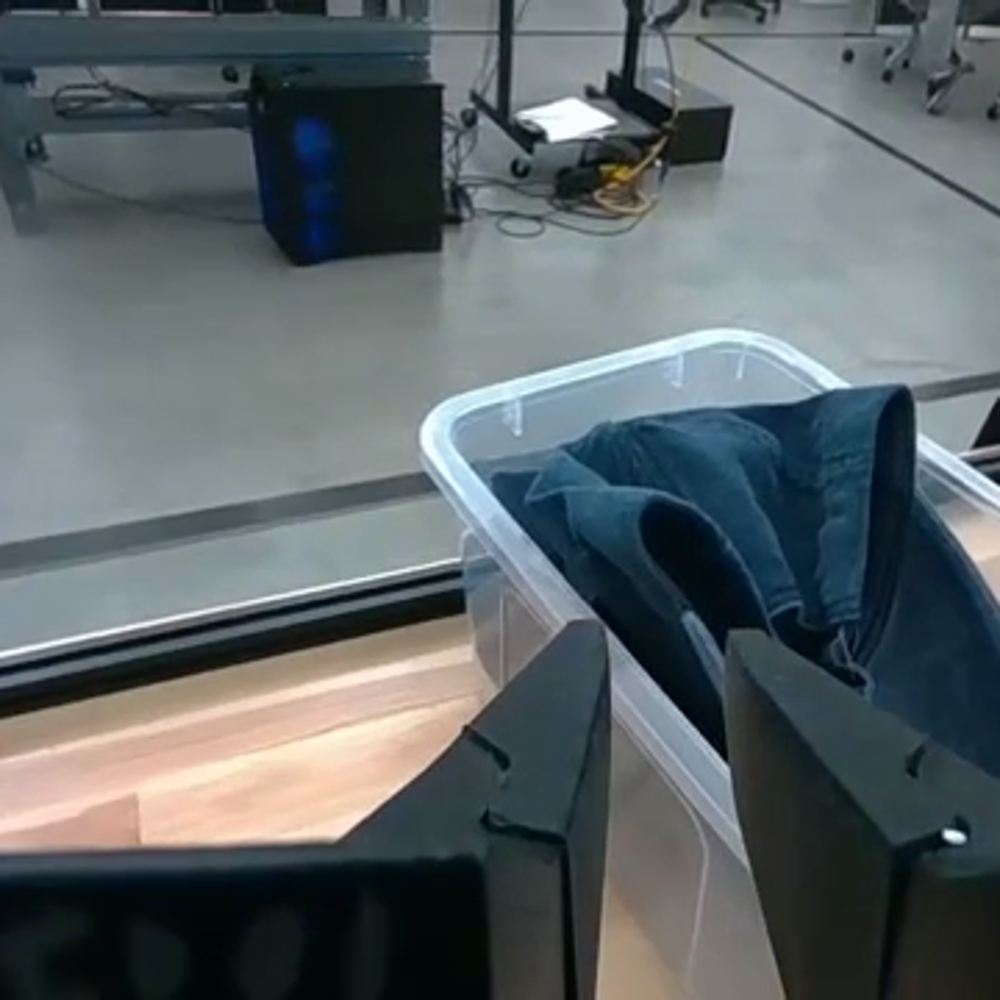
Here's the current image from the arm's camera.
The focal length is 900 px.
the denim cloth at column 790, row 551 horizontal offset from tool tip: 6.6 centimetres to the right
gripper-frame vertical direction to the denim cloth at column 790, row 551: down
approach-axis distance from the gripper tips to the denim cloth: 23.7 centimetres
